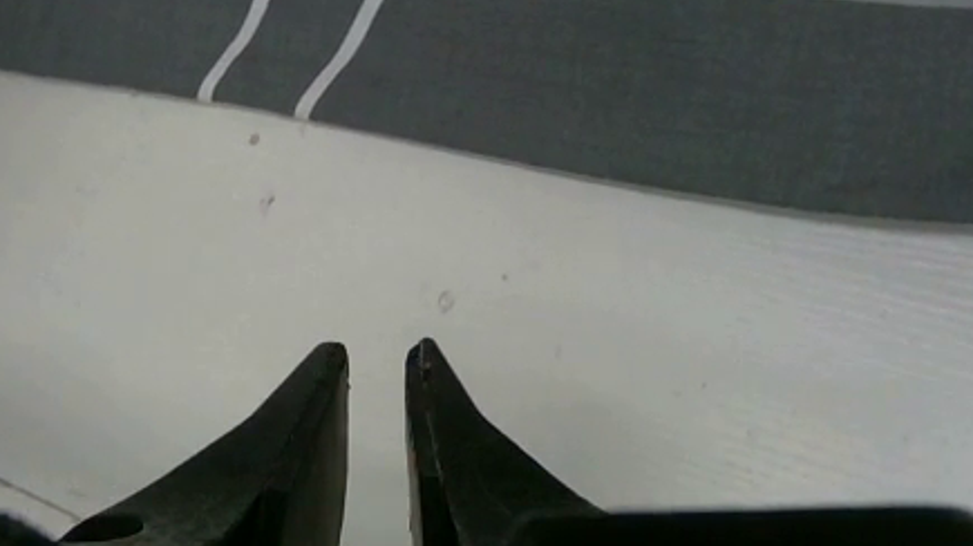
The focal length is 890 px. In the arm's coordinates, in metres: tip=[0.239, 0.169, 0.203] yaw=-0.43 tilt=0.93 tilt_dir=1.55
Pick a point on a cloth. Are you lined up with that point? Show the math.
Cloth: pixel (862, 25)
Where the gripper would land if it went straight down: (637, 274)
Offset right in the picture ≈ 0.069 m
Offset up in the picture ≈ 0.077 m
Picture right, in the arm's axes = (cos(yaw), sin(yaw)) = (cos(-0.43), sin(-0.43)) = (0.909, -0.417)
Picture up, in the arm's axes = (-sin(yaw), cos(yaw)) = (0.417, 0.909)
Move = offset right × picture right + offset up × picture up = 0.069 × (0.909, -0.417) + 0.077 × (0.417, 0.909) = (0.095, 0.041) m
Goal = tip + move = (0.239, 0.169) + (0.095, 0.041) = (0.334, 0.210) m
Length of the move = √(0.095² + 0.041²) = 0.103 m
Lined up (within 0.02 m)? 0.103 ≥ 0.02, so no
